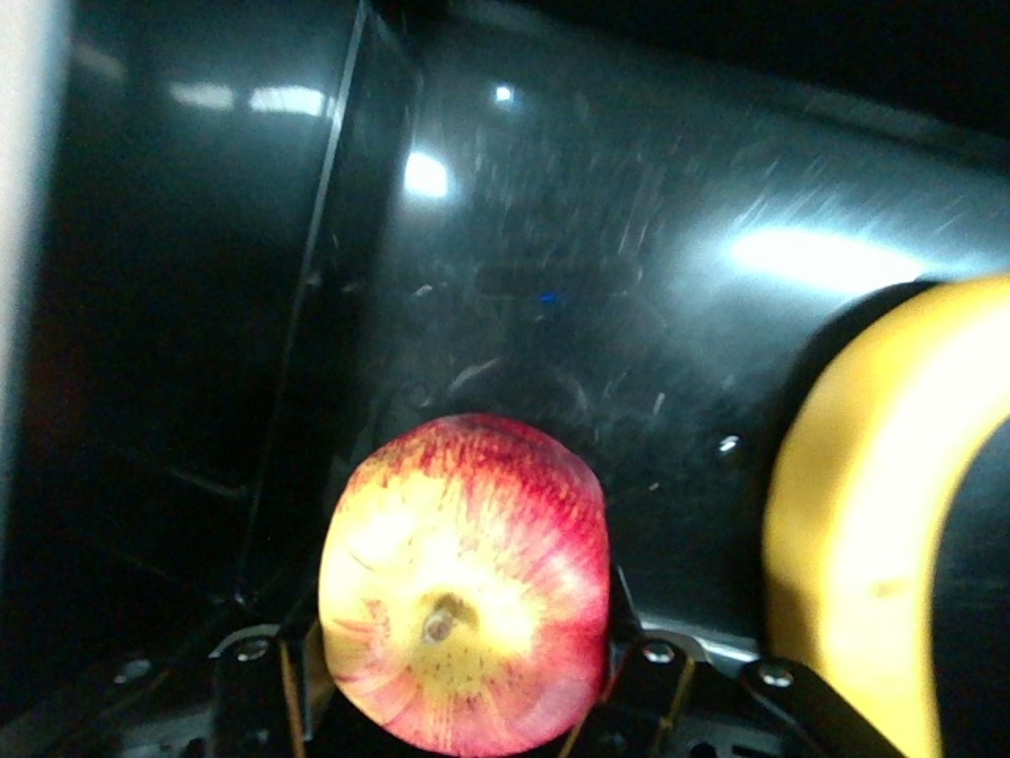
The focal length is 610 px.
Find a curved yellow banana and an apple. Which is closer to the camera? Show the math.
Curved yellow banana: pixel (860, 539), depth ≈ 16.1 cm
Apple: pixel (466, 583), depth ≈ 11.7 cm
Depths: 11.7 < 16.1
Closer: apple
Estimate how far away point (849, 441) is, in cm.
16.3
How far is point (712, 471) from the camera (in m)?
0.201
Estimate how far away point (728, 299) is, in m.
0.192
